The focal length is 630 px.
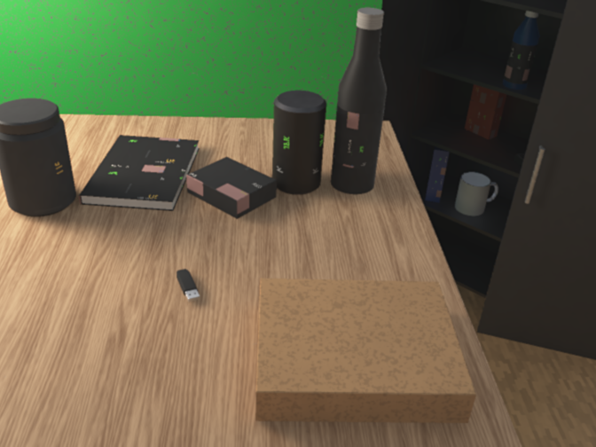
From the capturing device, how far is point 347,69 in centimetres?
77.4

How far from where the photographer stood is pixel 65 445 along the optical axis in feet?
1.639

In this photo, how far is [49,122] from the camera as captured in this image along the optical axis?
2.341 feet

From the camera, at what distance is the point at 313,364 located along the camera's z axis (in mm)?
535

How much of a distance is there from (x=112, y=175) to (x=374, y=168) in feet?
1.128

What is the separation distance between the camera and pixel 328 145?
960 mm

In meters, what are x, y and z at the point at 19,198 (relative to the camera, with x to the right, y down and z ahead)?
(-0.326, -0.030, 0.743)

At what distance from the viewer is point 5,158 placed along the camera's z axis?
2.350 feet

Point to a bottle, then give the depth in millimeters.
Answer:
(360, 110), 775 millimeters

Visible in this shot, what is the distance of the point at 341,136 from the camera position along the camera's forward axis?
806mm

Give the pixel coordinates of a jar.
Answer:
(33, 156)

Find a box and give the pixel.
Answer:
(231, 186)

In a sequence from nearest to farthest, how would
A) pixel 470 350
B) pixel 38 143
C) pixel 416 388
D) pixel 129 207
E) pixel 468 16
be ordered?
pixel 416 388, pixel 470 350, pixel 38 143, pixel 129 207, pixel 468 16

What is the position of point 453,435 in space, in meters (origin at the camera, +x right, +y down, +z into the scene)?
(0.129, 0.176, 0.524)

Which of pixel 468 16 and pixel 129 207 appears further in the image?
pixel 468 16

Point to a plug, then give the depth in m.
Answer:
(187,285), 0.657 m

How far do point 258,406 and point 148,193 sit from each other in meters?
0.367

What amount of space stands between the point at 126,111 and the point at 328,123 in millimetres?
463

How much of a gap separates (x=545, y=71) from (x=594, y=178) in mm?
429

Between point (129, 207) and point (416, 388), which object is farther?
point (129, 207)

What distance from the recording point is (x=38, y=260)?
2.276ft
